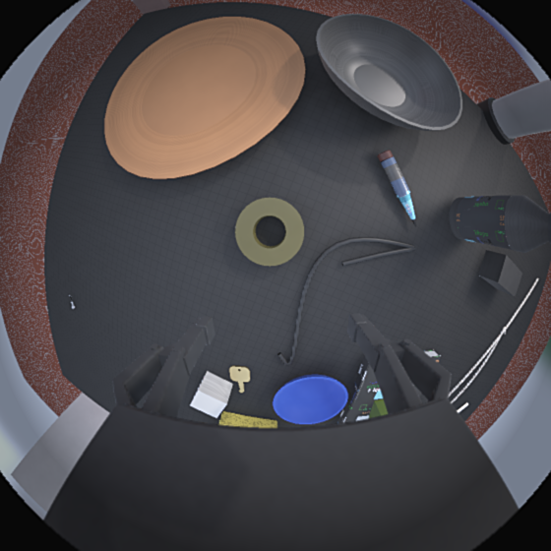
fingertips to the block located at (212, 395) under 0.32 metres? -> yes
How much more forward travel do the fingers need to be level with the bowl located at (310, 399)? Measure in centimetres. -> About 8.2 centimetres, forward only.
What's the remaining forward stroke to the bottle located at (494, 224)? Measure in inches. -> 0.5 inches ahead.
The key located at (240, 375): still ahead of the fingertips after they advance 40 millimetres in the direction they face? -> yes
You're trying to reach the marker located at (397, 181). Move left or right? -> right
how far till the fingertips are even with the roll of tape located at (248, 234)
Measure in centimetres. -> Close to 7.4 centimetres.
